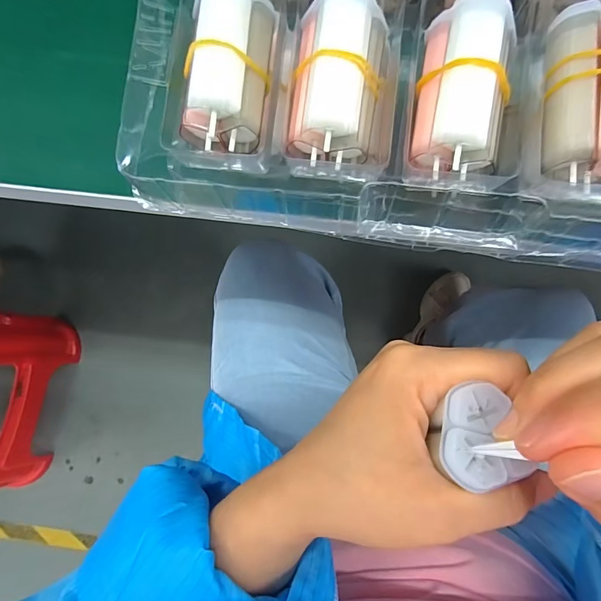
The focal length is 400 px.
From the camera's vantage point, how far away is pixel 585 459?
0.101 metres

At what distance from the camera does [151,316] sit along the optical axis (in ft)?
3.069

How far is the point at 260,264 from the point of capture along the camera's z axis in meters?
0.460

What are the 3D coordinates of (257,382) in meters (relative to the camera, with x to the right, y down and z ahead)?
(-0.042, 0.081, 0.389)

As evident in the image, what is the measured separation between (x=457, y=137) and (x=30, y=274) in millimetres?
986

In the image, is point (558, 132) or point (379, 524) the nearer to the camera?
point (379, 524)

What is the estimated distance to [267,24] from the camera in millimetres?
188

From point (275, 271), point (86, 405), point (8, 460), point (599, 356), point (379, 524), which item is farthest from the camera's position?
point (86, 405)

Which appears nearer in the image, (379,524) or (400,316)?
(379,524)

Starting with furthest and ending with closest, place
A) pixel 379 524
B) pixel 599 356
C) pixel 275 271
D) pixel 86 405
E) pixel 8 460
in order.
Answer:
1. pixel 86 405
2. pixel 8 460
3. pixel 275 271
4. pixel 379 524
5. pixel 599 356

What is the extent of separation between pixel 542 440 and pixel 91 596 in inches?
8.57

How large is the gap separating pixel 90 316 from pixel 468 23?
3.090 ft

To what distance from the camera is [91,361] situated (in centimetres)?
89.1

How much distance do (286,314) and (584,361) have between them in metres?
0.321

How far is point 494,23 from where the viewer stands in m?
0.165

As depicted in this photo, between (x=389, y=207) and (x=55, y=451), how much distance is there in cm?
94.7

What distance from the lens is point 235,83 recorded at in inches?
6.78

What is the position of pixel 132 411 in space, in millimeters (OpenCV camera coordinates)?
(-377, 252, 904)

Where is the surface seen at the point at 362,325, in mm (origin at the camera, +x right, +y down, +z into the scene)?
(141, 59, 911)

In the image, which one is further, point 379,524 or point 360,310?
point 360,310

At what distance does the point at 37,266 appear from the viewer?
3.022 ft

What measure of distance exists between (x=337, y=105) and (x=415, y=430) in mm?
134

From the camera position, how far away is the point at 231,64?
17.2cm
